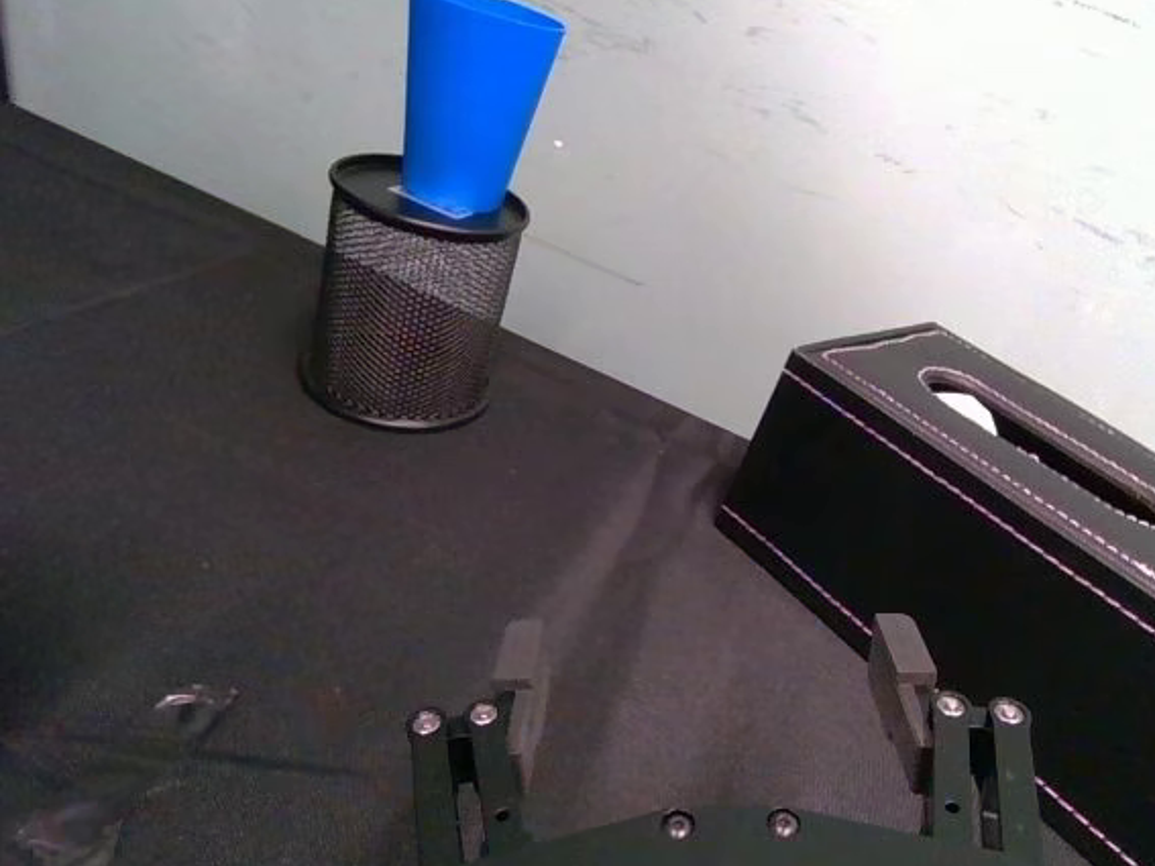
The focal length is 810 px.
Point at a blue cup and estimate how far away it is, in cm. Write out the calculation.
Location: (481, 49)
Edge pixels: (408, 86), (531, 123)
Apparent size = sqrt((531 - 408)^2 + (123 - 86)^2) = 128 px
Physical size: about 5.0 cm
Distance from the camera = focal length * physical size / apparent size = 810 * 5.0 / 128 = 31.6 cm
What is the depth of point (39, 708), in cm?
20.8
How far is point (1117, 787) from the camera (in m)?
0.260
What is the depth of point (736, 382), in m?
0.718
